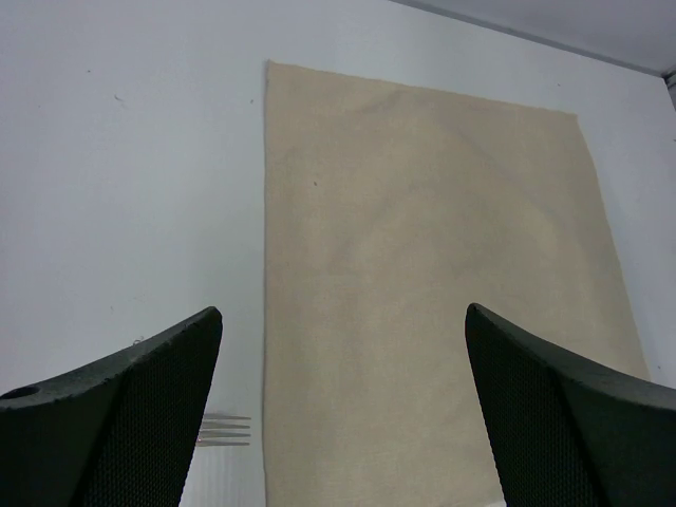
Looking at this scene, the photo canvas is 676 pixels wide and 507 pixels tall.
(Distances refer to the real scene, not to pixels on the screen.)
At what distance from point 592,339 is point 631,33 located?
0.56 meters

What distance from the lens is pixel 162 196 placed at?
1.245 ft

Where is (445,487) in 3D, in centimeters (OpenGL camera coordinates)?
(9.8, -22.4, -39.6)

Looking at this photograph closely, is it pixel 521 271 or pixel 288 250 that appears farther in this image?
pixel 521 271

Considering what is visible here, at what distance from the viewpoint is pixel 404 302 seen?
43.7 centimetres

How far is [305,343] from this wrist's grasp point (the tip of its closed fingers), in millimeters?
250

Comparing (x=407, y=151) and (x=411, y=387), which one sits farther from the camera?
(x=407, y=151)

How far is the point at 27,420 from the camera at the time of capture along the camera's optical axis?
59 mm

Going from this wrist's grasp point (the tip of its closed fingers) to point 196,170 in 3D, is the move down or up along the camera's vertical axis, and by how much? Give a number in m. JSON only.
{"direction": "up", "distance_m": 0.101}

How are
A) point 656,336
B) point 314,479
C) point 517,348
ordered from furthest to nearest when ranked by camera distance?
point 656,336 > point 314,479 > point 517,348

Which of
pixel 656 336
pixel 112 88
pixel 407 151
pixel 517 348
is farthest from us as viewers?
pixel 656 336

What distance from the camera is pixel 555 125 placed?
2.013 ft

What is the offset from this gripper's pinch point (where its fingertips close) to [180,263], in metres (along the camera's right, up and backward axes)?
(-0.145, 0.012, -0.219)

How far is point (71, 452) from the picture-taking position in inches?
2.69

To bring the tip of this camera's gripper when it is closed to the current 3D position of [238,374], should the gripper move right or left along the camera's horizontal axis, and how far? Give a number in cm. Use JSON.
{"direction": "left", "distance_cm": 9.0}

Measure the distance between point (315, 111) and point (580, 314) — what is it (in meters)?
0.41

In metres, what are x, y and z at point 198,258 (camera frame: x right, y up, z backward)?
(-0.133, -0.002, -0.376)

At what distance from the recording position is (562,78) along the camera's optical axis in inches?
25.97

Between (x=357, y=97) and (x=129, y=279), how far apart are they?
1.060ft

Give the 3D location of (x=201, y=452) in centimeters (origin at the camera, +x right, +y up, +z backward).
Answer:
(-11.6, -16.0, -33.3)

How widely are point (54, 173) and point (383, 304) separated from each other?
32.3cm

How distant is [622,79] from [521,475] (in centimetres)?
85.4

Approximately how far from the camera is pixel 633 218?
24.34 inches

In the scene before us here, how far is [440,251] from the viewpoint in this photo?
18.60 inches

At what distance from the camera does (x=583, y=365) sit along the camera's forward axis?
88mm

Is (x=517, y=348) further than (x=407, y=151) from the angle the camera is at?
No

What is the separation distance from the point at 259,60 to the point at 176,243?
0.23m
